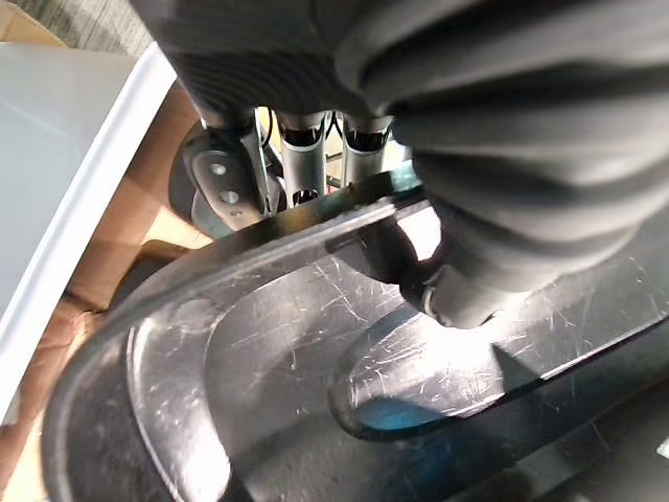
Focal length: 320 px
Of the two, the spot at (x=575, y=359) and the spot at (x=8, y=202), the farther is the spot at (x=8, y=202).
The depth of the spot at (x=651, y=485) is 158mm.
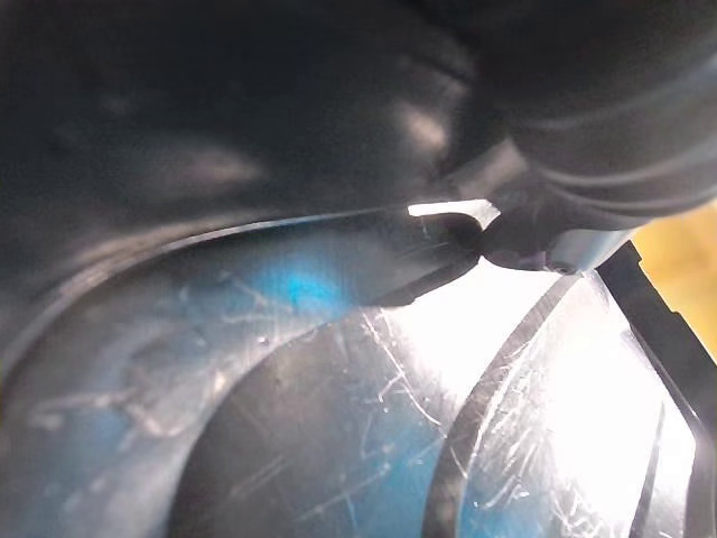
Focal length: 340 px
The depth of the spot at (x=187, y=308) is 69mm.
